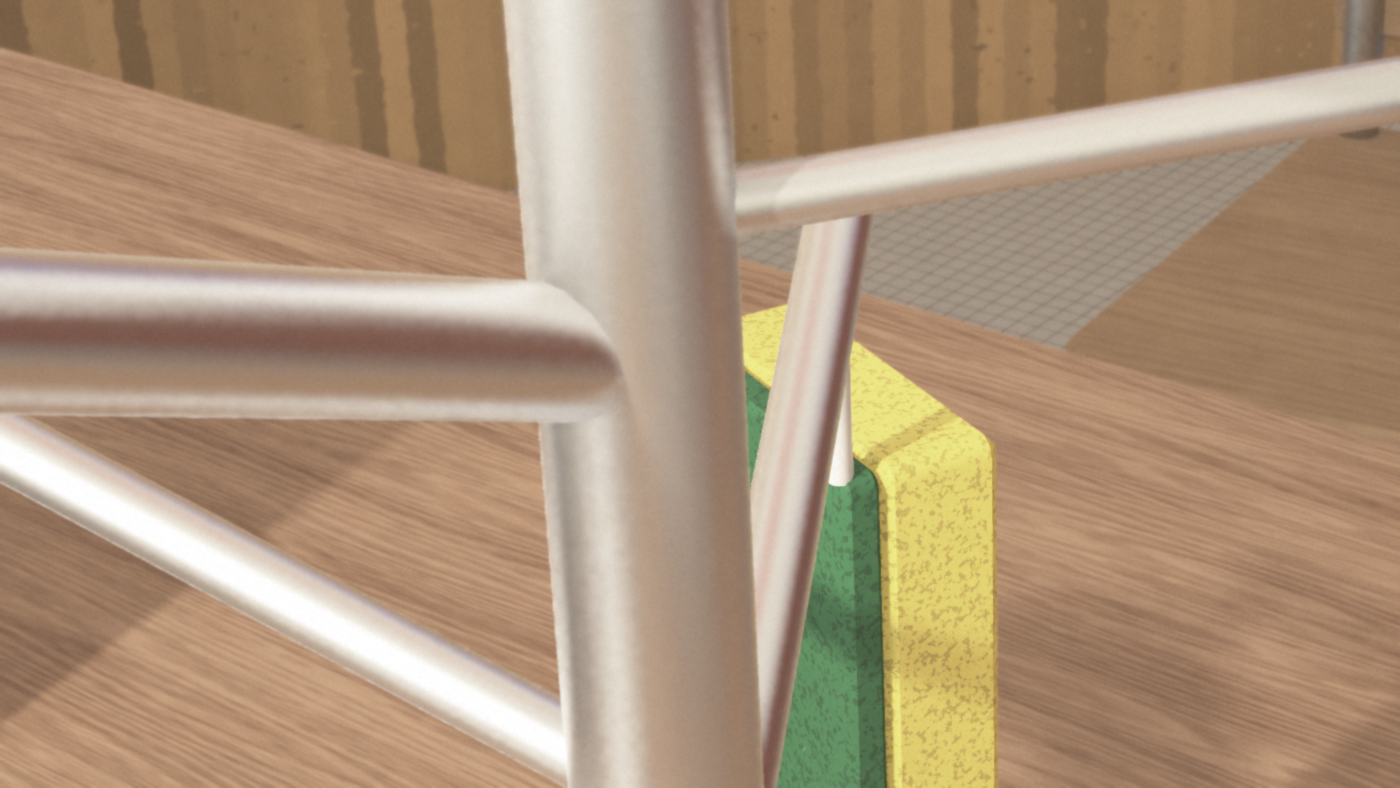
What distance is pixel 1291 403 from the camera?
5.264 ft

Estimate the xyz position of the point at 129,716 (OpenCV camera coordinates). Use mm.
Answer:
(-141, 80, 716)

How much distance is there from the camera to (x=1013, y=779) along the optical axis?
67.4 centimetres

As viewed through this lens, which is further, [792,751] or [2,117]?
[2,117]

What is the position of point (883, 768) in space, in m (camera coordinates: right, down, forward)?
(0.027, 0.055, 0.427)

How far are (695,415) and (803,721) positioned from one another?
7.32 inches

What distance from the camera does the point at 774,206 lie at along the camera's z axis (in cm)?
25.6

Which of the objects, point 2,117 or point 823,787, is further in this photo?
point 2,117

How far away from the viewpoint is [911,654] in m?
0.421

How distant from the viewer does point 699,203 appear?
0.818ft

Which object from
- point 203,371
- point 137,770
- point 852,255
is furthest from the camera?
point 137,770

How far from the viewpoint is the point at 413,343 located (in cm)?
23.6

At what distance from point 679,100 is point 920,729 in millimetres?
200

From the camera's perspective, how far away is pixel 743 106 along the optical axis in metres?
3.133

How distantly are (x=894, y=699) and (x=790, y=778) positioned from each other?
31mm

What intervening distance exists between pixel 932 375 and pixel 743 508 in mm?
599

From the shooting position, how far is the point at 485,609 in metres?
0.754

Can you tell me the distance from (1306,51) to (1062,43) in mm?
287

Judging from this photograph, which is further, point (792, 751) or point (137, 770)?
point (137, 770)

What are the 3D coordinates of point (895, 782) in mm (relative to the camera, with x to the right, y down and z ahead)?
(29, 58, 430)

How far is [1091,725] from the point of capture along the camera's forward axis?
693 mm

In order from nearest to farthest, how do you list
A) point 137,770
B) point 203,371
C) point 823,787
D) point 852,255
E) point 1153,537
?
1. point 203,371
2. point 852,255
3. point 823,787
4. point 137,770
5. point 1153,537

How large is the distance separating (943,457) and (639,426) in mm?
159
